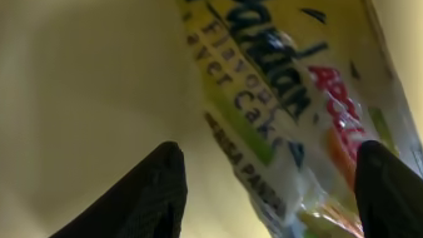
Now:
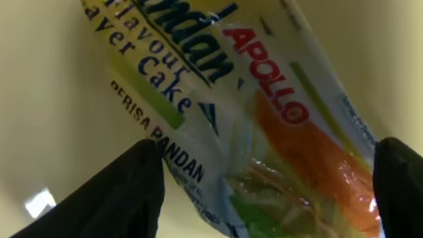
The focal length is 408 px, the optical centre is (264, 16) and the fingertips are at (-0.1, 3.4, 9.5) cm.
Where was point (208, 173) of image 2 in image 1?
[289, 211]
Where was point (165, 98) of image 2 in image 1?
[259, 135]
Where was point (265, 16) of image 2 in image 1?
[356, 60]
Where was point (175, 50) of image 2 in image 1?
[267, 85]
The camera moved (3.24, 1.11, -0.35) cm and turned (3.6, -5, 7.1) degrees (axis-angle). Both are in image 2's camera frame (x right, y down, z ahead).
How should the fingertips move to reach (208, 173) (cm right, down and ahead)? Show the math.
Match in image 1: (289, 211)
Lens distortion: small
With the camera's turn undone = (289, 211) rotated by (-3.6, 5, -7.1) degrees = (353, 239)
Parallax in x = 353 − 208 = 145 px
Pixels from centre = 353 − 264 = 89 px
Depth = (focal length × move right − pixels from centre × move ahead) ÷ parallax = (408 × 3.24 − 89 × (-0.35)) ÷ 145 = (1321.92 − (-31.15)) ÷ 145 = 1353.07 ÷ 145 = 9.3 cm
Right of the camera = (x − centre x) × depth ÷ focal length = (208 − 264) × 9.3 ÷ 408 = -1.3 cm
Down from the camera = (y − centre y) × depth ÷ focal length = (173 − 16) × 9.3 ÷ 408 = 3.6 cm
From the fingertips = (right, down, depth) − fingertips = (-1.3, 3.6, 9.3) − (-0.1, 3.4, 9.5) = (-1.2, 0.2, -0.2) cm
Would closing now pinch that exact spot? yes
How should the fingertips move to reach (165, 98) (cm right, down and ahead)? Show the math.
Match in image 1: (259, 135)
Lens distortion: small
With the camera's turn undone = (259, 135) rotated by (-3.6, 5, -7.1) degrees = (312, 161)
Parallax in x = 312 − 165 = 147 px
Pixels from centre = 312 − 264 = 48 px
Depth = (focal length × move right − pixels from centre × move ahead) ÷ parallax = (408 × 3.24 − 48 × (-0.35)) ÷ 147 = (1321.92 − (-16.8)) ÷ 147 = 1338.72 ÷ 147 = 9.1 cm
Right of the camera = (x − centre x) × depth ÷ focal length = (165 − 264) × 9.1 ÷ 408 = -2.2 cm
Down from the camera = (y − centre y) × depth ÷ focal length = (98 − 16) × 9.1 ÷ 408 = 1.8 cm
From the fingertips = (right, down, depth) − fingertips = (-2.2, 1.8, 9.1) − (-0.1, 3.4, 9.5) = (-2.1, -1.6, -0.4) cm
Would closing now pinch that exact spot? maybe
